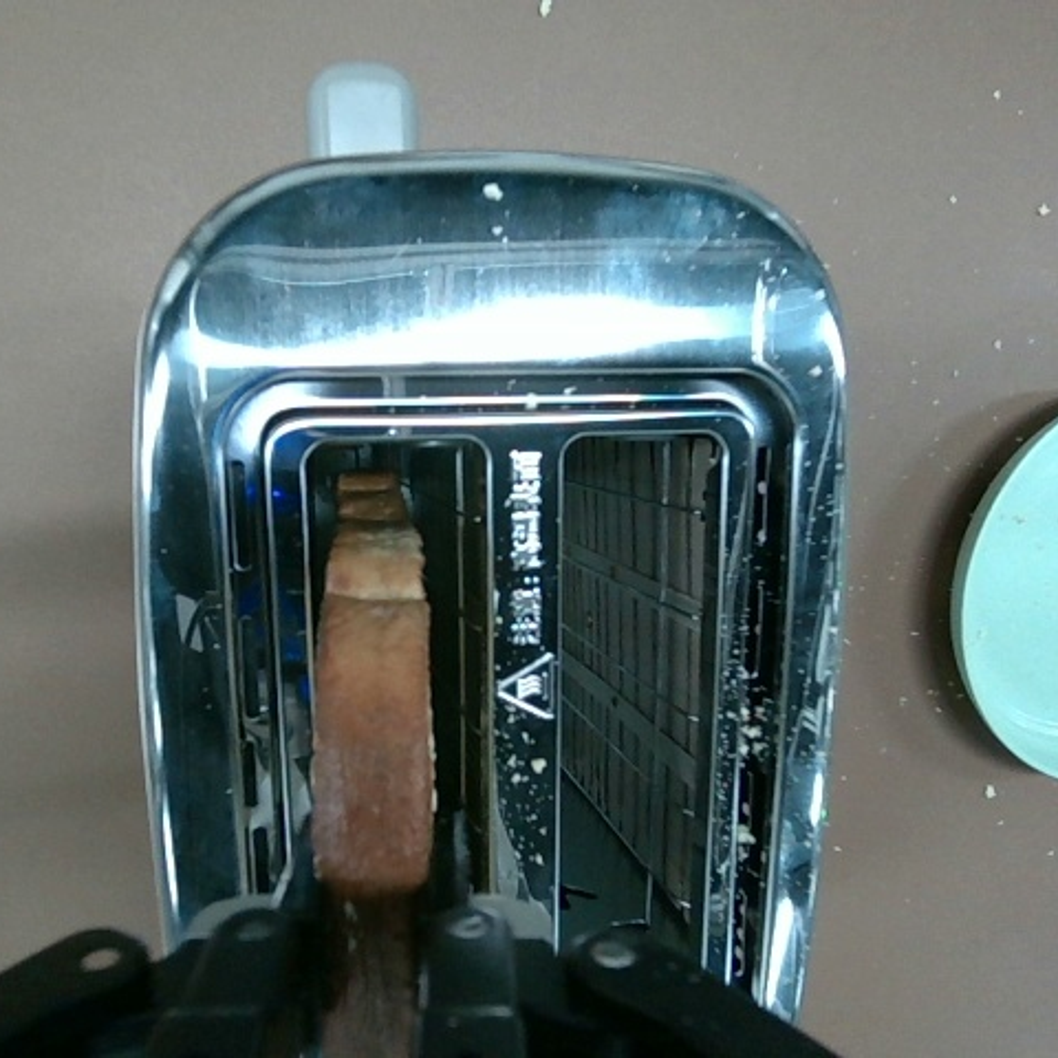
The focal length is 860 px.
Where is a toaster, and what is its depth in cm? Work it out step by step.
Position in the image: (587, 351)
Endpoints: (456, 868), (520, 154)
Size in the image = √((520 − 456)² + (868 − 154)²) = 717 px
Physical size ≈ 13.0 cm
Distance from the camera = focal length × physical size / size in the image = 860 × 13.0 / 717 = 15.6 cm
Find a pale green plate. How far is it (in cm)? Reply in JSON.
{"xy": [1041, 594], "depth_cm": 41.4}
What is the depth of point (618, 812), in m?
0.226
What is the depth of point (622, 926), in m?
0.208
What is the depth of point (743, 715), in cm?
19.0
